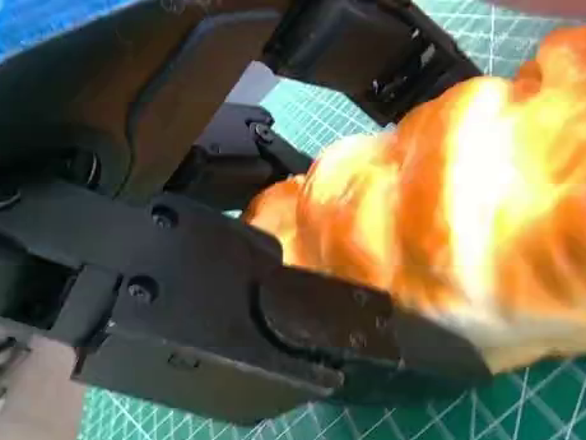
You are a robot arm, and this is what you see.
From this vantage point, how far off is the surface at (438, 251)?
91 mm.

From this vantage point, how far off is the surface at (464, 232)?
89 mm.

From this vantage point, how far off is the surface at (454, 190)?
90 mm.

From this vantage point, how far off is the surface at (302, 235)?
113 mm.

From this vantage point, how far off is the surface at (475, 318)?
93 mm.

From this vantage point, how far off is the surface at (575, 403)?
94 mm.

